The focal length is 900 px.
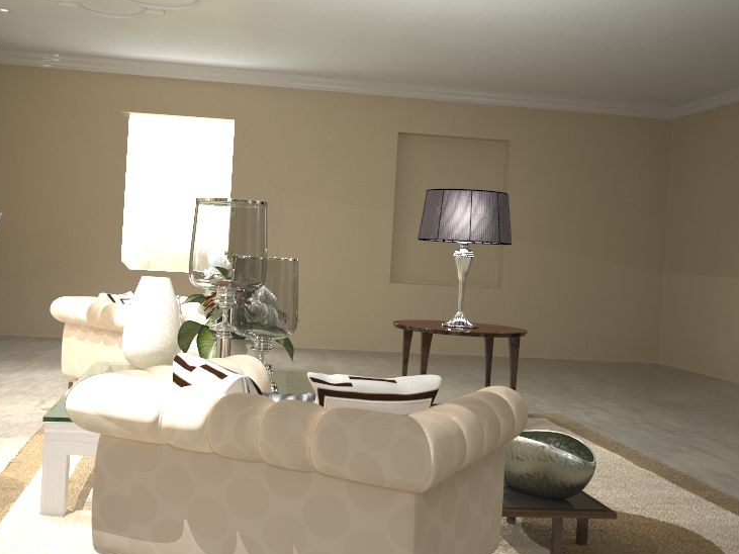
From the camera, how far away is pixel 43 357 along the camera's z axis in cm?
616

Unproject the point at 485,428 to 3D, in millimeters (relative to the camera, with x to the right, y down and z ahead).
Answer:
(235, 307, 1849)

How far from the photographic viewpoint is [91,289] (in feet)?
24.5

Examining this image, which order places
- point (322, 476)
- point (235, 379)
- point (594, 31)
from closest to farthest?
point (322, 476), point (235, 379), point (594, 31)

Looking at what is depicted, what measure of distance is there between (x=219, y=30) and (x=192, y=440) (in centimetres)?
499

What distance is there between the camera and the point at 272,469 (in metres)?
1.75

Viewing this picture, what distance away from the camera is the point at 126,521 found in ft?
6.21

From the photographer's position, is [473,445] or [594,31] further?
[594,31]

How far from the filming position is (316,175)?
25.6 feet

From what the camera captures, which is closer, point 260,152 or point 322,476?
point 322,476

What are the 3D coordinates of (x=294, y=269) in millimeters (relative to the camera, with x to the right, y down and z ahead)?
(-257, -26, 3053)

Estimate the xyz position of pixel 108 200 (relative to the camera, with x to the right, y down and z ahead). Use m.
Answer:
(-2.21, -0.65, 7.47)

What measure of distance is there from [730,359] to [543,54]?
291 centimetres

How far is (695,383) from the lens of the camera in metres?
7.04

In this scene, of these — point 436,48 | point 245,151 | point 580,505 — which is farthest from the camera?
point 245,151

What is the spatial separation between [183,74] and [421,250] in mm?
2604

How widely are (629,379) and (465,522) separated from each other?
5.45m

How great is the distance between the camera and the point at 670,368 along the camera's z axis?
8.03 m

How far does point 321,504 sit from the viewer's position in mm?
1701

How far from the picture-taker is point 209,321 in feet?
12.3

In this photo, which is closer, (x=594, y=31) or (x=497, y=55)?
(x=594, y=31)

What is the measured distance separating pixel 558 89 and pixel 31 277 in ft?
15.7

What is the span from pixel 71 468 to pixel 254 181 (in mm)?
4745
